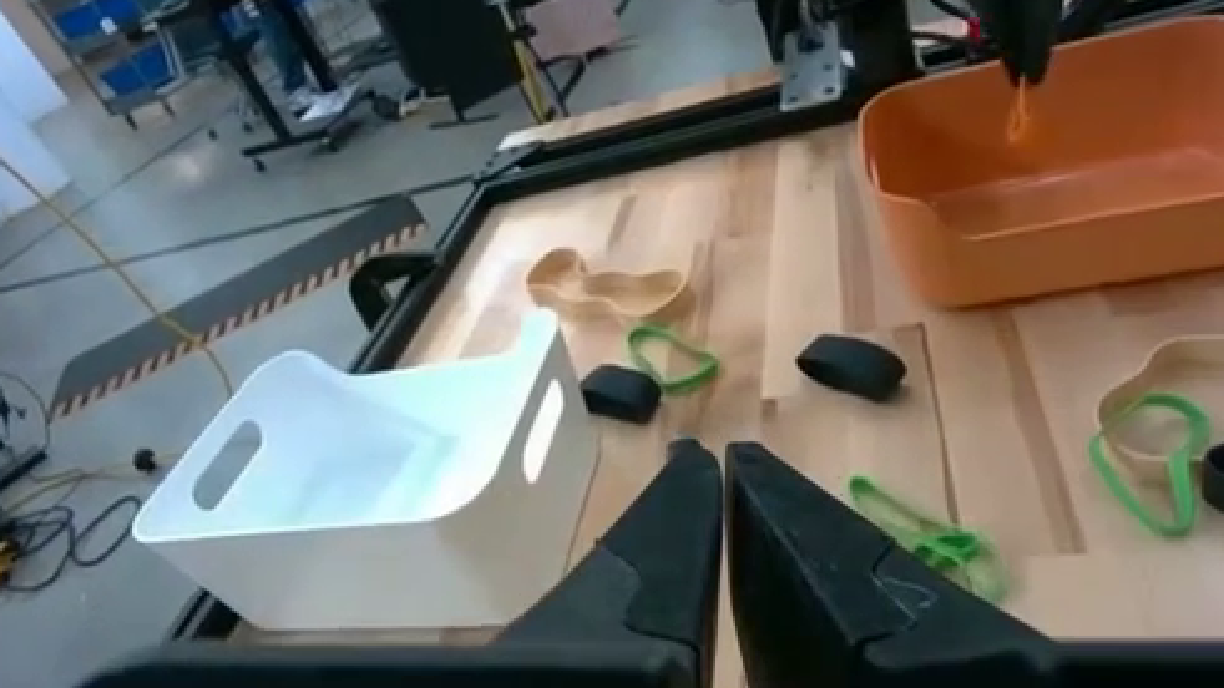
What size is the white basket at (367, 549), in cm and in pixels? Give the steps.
Actual span ≈ 21.5 cm
Opposite edges: (135, 532), (594, 454)
Span in pixels = √((594 - 135)² + (532 - 454)²) = 466 px
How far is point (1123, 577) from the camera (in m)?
0.288
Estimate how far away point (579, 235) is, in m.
0.644
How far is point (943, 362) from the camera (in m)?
0.404
